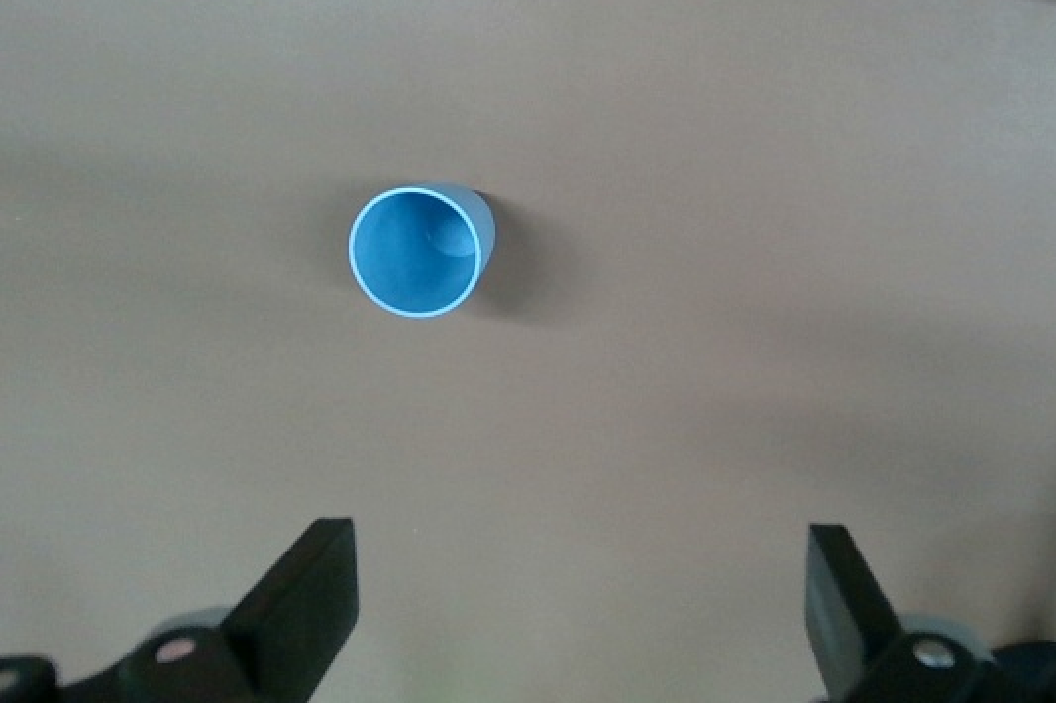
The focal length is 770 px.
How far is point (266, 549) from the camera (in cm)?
61.5
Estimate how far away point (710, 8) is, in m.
0.518
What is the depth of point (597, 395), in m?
0.582
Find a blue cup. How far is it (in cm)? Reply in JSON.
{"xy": [421, 240], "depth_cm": 53.4}
